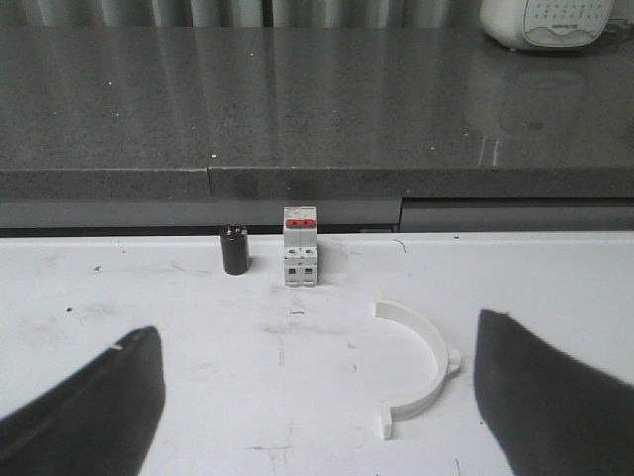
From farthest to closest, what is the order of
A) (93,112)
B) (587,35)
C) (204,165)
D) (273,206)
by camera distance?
1. (587,35)
2. (93,112)
3. (273,206)
4. (204,165)

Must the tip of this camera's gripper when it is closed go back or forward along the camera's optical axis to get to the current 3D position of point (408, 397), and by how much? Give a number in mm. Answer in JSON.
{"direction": "forward", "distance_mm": 282}

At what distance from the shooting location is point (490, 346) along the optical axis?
4.29 inches

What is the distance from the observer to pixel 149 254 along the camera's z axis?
1.885ft

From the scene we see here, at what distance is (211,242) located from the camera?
593 mm

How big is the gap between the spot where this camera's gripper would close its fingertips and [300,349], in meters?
0.356

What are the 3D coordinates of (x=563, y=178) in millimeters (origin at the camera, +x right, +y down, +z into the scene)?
(283, -54, 560)

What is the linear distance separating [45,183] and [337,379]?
0.388 metres

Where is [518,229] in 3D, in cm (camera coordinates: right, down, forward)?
(26.0, 0.4, 62.4)

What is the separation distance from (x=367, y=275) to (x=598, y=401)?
0.472 metres

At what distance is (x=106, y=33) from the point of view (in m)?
0.998

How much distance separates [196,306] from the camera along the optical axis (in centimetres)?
50.6

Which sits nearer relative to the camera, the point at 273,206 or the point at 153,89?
the point at 273,206

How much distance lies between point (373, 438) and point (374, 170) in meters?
0.284

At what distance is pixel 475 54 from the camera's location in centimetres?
90.7

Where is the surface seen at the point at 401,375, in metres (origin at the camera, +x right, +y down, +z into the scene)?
(0.079, 0.133, 0.439)

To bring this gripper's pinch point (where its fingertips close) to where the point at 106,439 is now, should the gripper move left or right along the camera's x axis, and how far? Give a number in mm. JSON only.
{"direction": "left", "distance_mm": 40}

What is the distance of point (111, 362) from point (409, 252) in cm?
51.1

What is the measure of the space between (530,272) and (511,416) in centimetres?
49.7

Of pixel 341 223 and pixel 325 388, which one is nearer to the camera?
pixel 325 388

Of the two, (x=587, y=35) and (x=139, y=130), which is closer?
(x=139, y=130)

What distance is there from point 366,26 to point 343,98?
0.479 m

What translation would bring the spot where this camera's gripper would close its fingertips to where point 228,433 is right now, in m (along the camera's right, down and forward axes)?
(-0.071, 0.133, 0.276)

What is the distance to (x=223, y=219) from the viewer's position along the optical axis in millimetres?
602

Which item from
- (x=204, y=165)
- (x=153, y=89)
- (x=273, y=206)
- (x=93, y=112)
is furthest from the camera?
(x=153, y=89)

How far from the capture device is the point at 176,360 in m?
0.450

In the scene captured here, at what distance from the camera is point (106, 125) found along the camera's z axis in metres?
0.637
